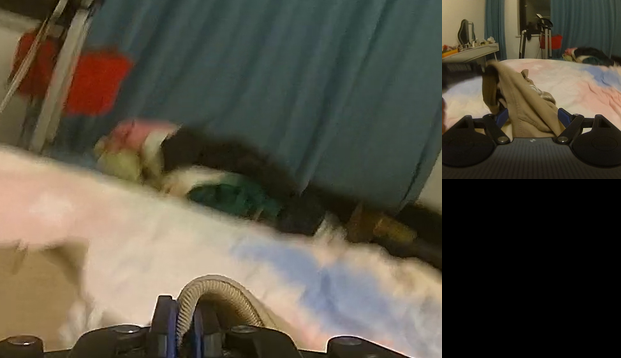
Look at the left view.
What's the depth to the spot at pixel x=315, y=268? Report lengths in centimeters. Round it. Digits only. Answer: 75
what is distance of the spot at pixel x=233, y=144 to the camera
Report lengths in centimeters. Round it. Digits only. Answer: 149
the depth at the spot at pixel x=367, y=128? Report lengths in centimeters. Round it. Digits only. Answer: 206
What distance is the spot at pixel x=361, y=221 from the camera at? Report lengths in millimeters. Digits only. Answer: 1771
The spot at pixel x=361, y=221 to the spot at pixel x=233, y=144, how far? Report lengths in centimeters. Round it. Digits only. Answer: 63
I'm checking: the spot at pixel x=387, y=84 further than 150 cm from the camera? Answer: yep
